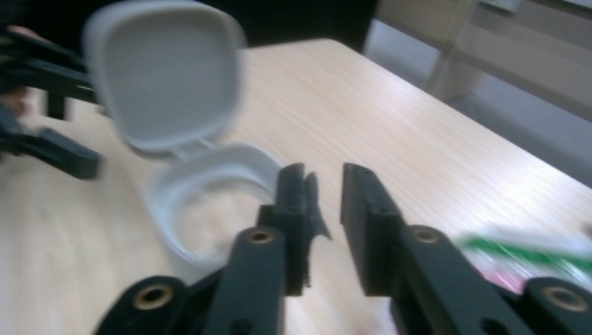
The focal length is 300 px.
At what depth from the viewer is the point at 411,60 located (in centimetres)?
216.1

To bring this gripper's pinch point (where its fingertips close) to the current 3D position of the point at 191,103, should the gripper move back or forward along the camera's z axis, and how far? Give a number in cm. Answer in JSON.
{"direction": "forward", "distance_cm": 6.2}

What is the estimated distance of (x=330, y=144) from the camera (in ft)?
1.22

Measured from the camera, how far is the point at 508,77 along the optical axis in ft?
4.62

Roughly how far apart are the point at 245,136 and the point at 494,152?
1.083 ft

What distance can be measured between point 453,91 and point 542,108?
700 millimetres

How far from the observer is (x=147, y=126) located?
0.541ft

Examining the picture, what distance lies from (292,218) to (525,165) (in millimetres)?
435

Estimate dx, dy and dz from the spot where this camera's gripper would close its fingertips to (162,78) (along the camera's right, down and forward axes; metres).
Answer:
(-0.077, -0.052, 0.043)

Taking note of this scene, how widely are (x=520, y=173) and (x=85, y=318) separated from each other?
1.526 ft

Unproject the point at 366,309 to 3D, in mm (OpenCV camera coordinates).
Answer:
(53, 107, 228)

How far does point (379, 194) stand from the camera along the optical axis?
0.275ft

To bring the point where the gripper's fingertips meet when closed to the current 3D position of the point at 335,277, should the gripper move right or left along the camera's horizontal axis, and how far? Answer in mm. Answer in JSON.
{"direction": "right", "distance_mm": 23}

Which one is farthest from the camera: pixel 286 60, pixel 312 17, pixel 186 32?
pixel 312 17

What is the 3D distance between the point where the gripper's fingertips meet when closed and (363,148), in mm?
273

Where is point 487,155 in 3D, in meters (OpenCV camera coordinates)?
(0.254, -0.016, 0.398)

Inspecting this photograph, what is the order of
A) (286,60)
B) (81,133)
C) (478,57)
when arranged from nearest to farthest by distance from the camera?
(81,133) < (286,60) < (478,57)

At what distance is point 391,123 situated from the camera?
0.42 meters

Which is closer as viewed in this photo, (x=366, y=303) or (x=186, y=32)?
(x=186, y=32)

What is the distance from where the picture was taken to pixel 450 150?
1.298ft

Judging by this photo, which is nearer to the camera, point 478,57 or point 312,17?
point 312,17

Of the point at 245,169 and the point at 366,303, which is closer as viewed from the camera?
the point at 245,169

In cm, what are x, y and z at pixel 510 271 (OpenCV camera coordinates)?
(13.8, 6.7, 19.3)

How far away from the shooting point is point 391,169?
1.150ft

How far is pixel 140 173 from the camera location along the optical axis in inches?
11.68

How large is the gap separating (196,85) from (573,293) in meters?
0.17

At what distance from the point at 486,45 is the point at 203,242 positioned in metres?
1.66
